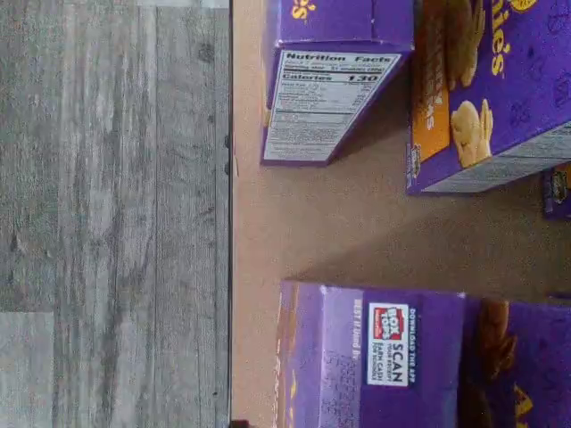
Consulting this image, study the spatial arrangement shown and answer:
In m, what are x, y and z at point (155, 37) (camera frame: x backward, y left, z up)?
(-0.446, 0.113, 0.154)

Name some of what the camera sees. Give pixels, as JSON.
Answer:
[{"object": "tan shelf board", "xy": [340, 224]}]

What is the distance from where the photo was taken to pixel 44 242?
1.401ft

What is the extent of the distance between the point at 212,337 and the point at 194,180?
12.7cm

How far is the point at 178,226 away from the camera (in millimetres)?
435

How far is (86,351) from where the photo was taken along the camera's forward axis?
1.386ft

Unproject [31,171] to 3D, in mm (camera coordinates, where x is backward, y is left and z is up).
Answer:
(-431, 208, 41)

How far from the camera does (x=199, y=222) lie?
43.6cm

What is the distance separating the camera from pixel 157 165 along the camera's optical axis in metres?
0.44

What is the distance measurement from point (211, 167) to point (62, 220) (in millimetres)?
125

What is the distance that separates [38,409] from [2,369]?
42 millimetres

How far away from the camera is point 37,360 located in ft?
1.38

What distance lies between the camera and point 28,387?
1.369 feet

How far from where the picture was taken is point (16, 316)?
42.1 cm
